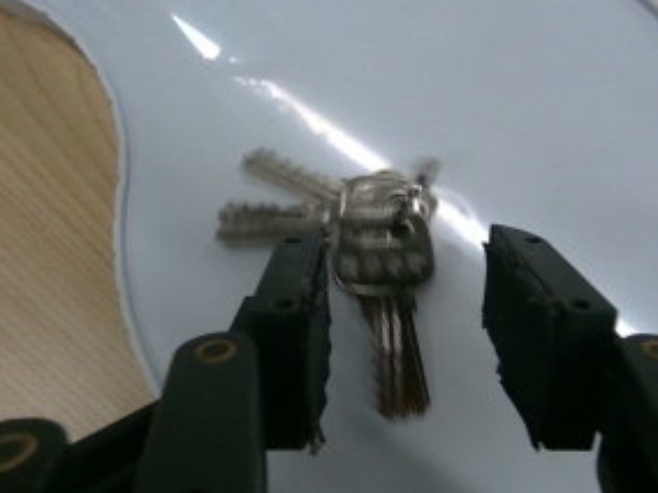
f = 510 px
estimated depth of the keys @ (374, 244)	128 millimeters
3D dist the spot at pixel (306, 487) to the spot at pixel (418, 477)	28 millimeters
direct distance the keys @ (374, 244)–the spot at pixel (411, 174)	22 millimeters
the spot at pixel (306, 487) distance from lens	129 millimeters
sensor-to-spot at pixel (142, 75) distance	137 millimeters
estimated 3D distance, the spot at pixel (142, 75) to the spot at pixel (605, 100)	125 millimeters
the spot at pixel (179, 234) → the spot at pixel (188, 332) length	25 millimeters
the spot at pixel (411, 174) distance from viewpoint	134 millimeters
